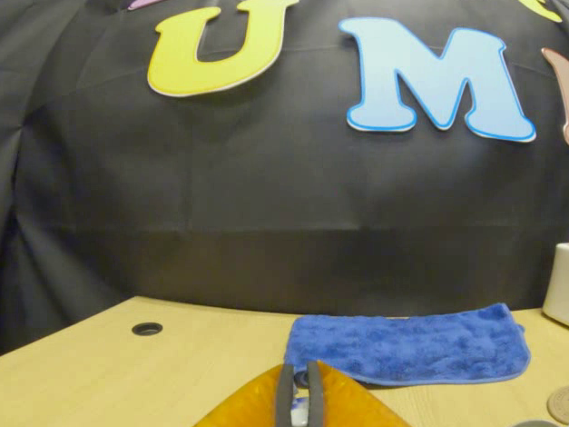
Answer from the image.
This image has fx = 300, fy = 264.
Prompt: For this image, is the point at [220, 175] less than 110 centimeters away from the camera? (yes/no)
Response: Yes.

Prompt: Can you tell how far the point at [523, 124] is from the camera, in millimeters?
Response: 398 millimeters.

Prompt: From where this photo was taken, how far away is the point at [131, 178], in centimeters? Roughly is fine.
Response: 54 centimeters.

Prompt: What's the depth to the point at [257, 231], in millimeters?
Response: 530 millimeters.

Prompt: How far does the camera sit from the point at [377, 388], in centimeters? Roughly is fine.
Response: 28 centimeters.

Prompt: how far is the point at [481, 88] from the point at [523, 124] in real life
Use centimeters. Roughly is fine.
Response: 12 centimeters.

